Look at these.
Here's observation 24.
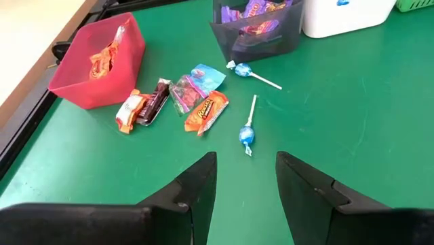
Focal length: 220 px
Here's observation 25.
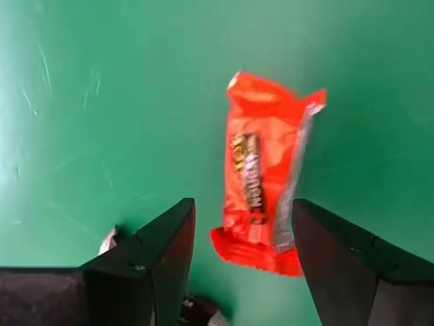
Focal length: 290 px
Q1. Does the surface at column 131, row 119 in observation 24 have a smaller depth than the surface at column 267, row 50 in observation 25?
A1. No.

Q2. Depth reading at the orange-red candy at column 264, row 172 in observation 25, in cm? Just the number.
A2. 11.0

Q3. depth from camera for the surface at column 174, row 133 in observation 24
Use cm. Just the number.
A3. 32.7

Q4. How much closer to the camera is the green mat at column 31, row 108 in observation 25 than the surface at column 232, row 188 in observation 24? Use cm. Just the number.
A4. 9.7

